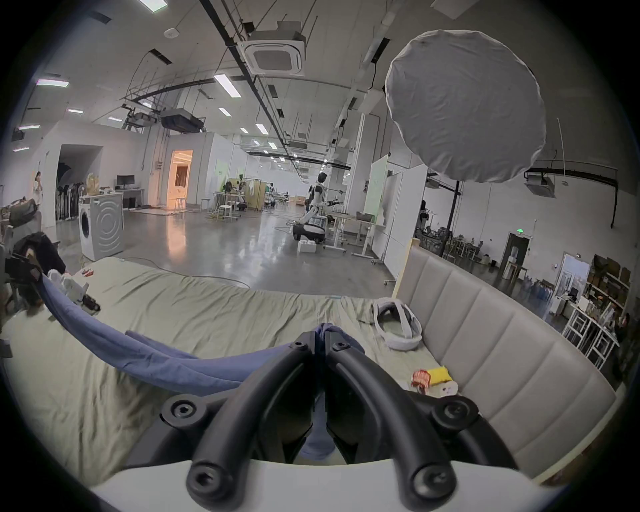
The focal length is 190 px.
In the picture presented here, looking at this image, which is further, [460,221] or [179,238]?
[460,221]

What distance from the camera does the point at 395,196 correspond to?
3218 millimetres

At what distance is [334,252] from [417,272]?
116.43 inches

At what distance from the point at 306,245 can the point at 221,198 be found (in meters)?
4.434

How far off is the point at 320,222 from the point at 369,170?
2.491m

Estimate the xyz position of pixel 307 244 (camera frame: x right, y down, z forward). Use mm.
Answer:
(-231, -216, 3416)

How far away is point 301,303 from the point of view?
2.867 ft

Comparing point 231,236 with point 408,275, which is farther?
point 231,236

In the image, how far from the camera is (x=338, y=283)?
2.380 meters

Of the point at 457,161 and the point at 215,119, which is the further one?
the point at 215,119

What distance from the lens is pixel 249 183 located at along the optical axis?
6.235 metres

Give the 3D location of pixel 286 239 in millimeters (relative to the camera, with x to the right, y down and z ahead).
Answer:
(-723, -359, 4045)

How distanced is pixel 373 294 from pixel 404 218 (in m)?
1.305

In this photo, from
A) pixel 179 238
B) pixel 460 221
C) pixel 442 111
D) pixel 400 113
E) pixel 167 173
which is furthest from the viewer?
pixel 460 221

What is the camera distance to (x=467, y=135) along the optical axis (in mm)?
589

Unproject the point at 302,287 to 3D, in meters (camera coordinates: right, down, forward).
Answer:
(-0.193, 0.355, 2.117)

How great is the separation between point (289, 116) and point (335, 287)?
7.081 meters

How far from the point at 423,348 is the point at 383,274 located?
2.442 m

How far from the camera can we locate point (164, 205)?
5.314 metres

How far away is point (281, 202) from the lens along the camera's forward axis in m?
6.479

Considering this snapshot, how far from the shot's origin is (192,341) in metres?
0.487

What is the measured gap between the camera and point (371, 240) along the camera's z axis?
4426 mm

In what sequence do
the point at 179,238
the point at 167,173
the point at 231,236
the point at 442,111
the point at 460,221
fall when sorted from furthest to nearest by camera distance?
the point at 460,221
the point at 167,173
the point at 231,236
the point at 179,238
the point at 442,111
